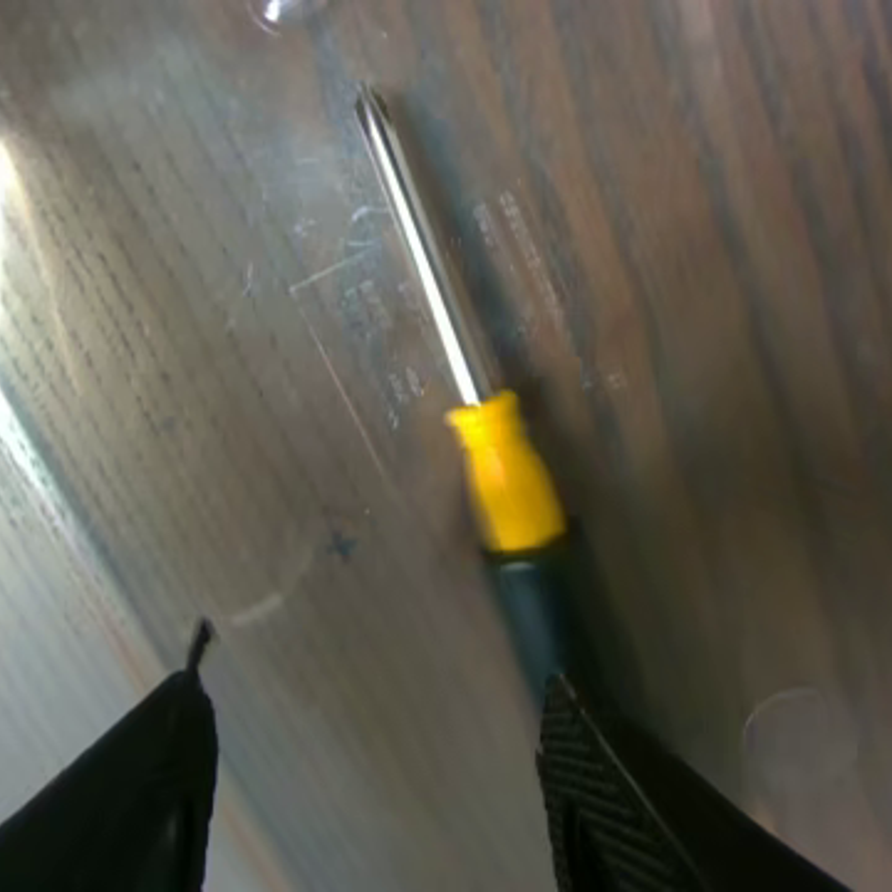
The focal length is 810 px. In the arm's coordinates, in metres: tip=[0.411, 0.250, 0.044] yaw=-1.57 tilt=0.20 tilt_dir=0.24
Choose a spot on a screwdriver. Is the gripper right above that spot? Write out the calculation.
Screwdriver: pixel (516, 506)
Where the gripper would land: (389, 563)
Offset right in the image ≈ 0.022 m
Offset up in the image ≈ 0.013 m
Image right, in the arm's axes = (cos(yaw), sin(yaw)) = (cos(-1.57), sin(-1.57)) = (0.001, -1.000)
Image up, in the arm's axes = (-sin(yaw), cos(yaw)) = (1.000, 0.001)
Move = offset right × image right + offset up × image up = 0.022 × (0.001, -1.000) + 0.013 × (1.000, 0.001) = (0.013, -0.022) m
Target = tip + move = (0.411, 0.250) + (0.013, -0.022) = (0.424, 0.228) m
Length of the move = √(0.013² + (-0.022)²) = 0.026 m
Lined up (within 0.02 m)? 0.026 ≥ 0.02, so no
